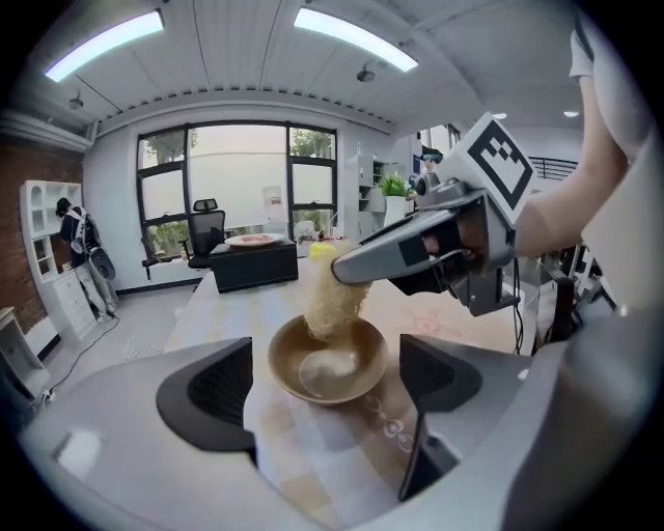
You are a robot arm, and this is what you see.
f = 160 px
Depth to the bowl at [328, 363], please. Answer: Approx. 165 millimeters
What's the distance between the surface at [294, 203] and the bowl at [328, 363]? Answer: Approx. 2930 millimeters
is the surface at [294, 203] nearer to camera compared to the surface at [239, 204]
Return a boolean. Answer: False
